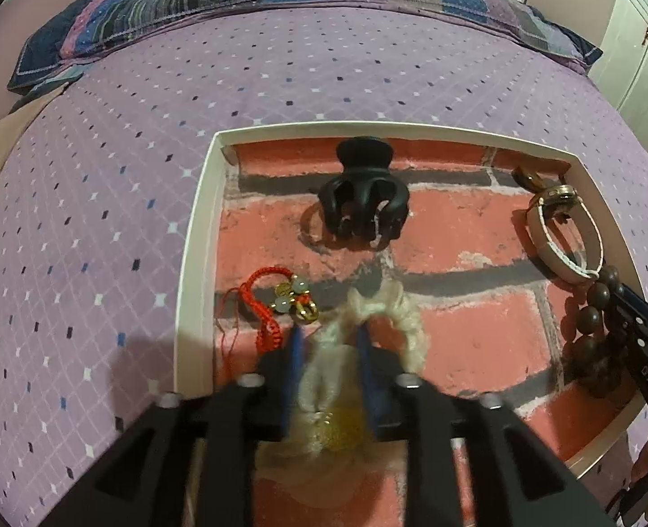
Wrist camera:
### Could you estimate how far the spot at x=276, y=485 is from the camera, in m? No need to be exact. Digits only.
0.10

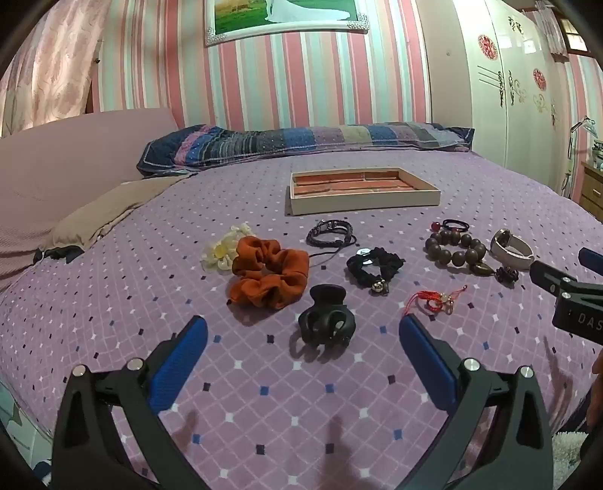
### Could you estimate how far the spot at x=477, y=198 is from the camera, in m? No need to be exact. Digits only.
0.48

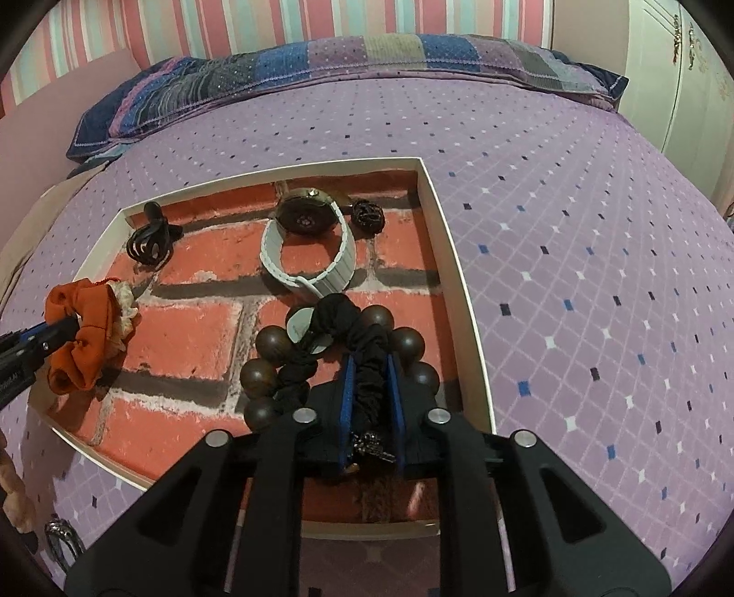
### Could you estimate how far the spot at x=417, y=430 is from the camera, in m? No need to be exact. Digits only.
0.07

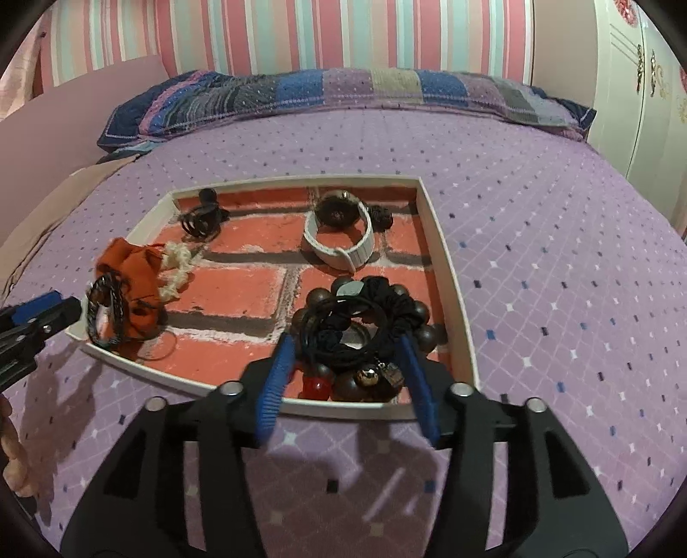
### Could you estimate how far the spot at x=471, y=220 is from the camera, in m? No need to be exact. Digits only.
0.27

